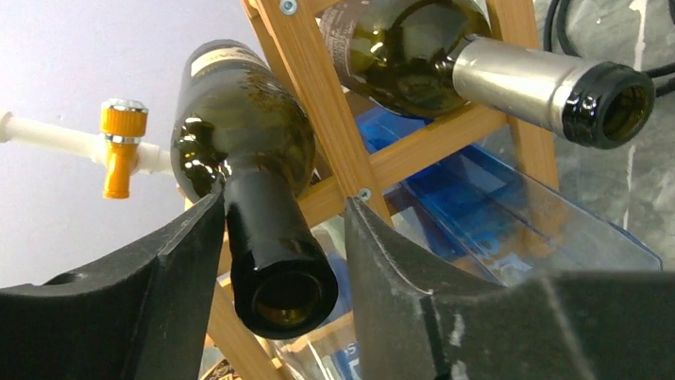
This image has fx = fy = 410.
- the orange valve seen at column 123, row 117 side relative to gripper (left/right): Left
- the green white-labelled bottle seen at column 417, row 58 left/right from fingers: Right 2.5 in
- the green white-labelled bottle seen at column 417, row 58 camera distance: 8.0 in
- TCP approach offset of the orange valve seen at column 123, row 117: 6.4 in
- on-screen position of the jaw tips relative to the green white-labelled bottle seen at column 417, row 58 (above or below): Below
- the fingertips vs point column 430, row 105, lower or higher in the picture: Lower
